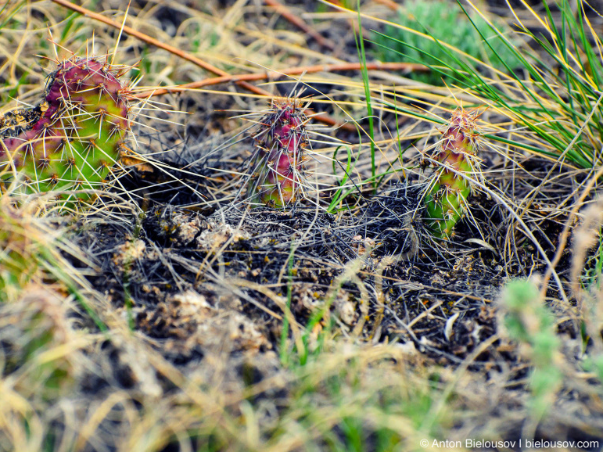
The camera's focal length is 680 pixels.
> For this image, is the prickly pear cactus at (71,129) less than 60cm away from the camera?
Yes
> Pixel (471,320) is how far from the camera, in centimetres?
29.9cm.
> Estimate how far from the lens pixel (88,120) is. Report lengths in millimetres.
I'd say 322mm.
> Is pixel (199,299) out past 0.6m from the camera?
No
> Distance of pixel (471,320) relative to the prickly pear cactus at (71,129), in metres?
Somewhere around 0.203m.
